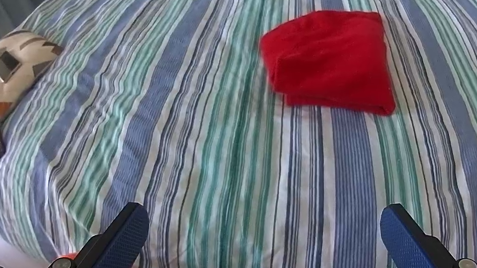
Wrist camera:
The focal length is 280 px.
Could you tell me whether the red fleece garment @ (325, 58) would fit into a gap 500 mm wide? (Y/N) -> Y.
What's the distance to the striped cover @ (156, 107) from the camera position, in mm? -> About 449 mm.
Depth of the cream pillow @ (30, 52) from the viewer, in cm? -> I'd say 56 cm.
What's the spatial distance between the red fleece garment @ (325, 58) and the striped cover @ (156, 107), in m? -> Straight line: 0.29 m.
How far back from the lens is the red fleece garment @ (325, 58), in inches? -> The red fleece garment @ (325, 58) sits about 17 in away.
